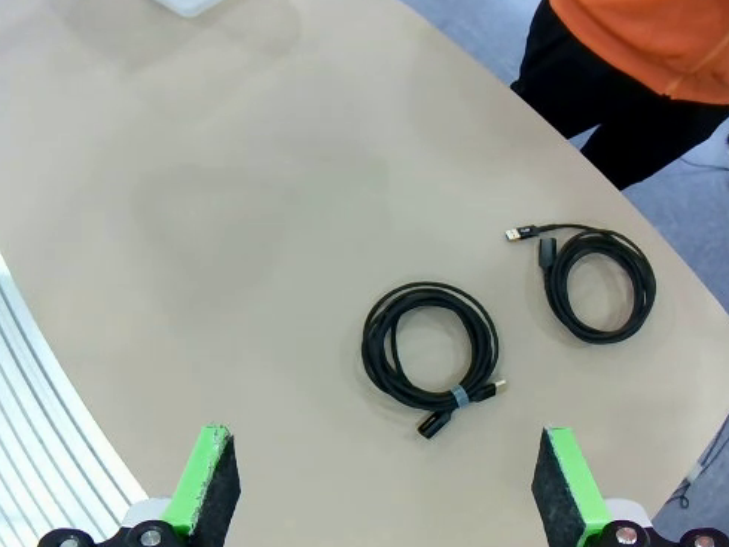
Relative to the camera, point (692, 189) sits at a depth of 162.3 centimetres.
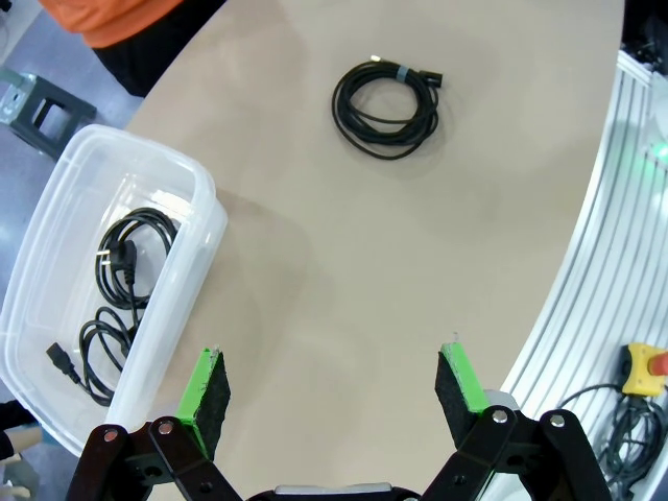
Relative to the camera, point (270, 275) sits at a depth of 41.9 centimetres.
